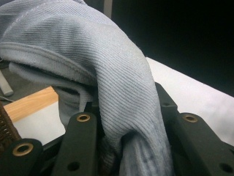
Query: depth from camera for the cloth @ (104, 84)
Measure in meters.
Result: The camera is 0.070 m from the cloth @ (104, 84).
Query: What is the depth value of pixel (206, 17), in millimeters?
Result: Looks like 850 mm.
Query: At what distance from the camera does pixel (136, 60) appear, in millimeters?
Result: Looks like 79 mm.
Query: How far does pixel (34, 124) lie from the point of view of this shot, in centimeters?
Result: I'd estimate 37.3 cm.
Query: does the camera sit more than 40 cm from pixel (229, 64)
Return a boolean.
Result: True
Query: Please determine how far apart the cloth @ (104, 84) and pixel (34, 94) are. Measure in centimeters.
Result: About 48.4 cm, straight-line.
